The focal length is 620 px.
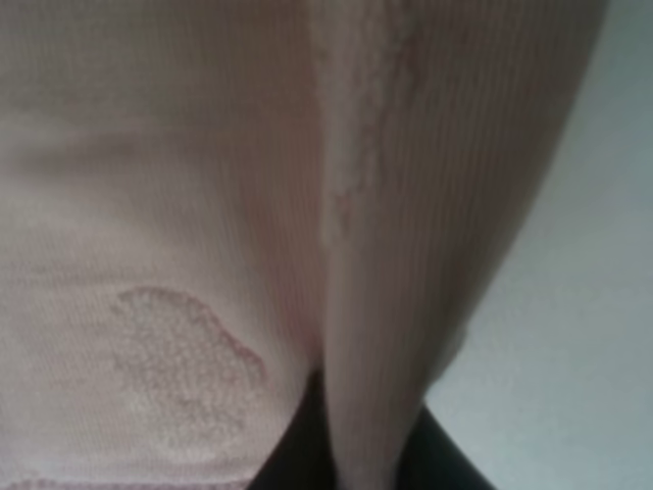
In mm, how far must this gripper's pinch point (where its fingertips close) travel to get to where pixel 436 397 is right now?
22

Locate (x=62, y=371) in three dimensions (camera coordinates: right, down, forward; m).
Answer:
(-0.051, 0.023, 0.118)

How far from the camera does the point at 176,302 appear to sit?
110 millimetres

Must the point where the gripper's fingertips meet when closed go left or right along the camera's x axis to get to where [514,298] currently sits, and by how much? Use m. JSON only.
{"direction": "right", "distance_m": 0.031}

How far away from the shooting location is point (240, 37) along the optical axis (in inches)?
3.60

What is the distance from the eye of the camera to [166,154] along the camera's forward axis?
0.098 m

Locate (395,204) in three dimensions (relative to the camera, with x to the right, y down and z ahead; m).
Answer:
(0.010, -0.007, 0.097)

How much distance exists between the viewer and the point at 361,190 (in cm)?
9.7

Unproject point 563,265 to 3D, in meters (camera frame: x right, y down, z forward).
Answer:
(0.043, 0.003, 0.116)

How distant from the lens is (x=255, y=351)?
113mm

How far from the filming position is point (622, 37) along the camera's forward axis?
0.098 m

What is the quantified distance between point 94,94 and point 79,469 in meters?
0.076

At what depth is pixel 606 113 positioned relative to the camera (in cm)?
10.0

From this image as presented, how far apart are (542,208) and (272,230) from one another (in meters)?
0.046

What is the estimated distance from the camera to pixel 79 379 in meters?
0.118

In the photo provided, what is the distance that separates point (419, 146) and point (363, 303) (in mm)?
28

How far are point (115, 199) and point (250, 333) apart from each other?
33mm

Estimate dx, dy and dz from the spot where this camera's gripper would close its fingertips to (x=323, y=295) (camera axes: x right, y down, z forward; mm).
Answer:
(-5, -22, -16)

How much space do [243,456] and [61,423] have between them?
0.036 metres

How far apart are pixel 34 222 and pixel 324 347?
0.179 ft

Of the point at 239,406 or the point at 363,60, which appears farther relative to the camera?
the point at 239,406

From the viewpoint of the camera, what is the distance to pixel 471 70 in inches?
3.55
